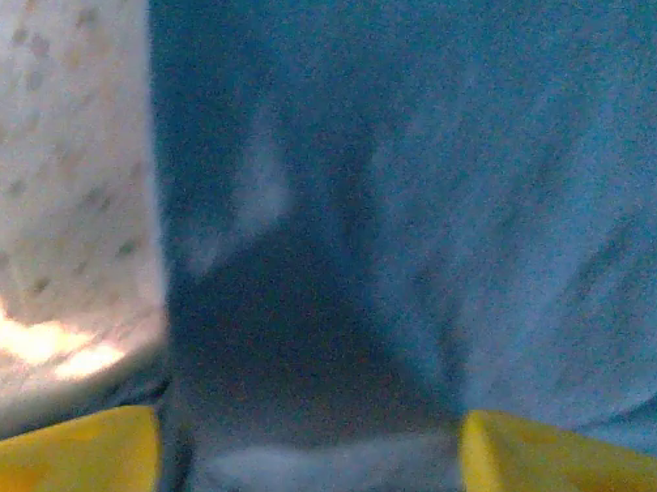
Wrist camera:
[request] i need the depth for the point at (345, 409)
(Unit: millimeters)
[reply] 141
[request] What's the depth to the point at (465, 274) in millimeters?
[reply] 137
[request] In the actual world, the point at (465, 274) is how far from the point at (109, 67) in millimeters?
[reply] 98
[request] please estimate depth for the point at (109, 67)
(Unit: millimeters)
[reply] 89
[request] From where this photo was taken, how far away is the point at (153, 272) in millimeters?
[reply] 108
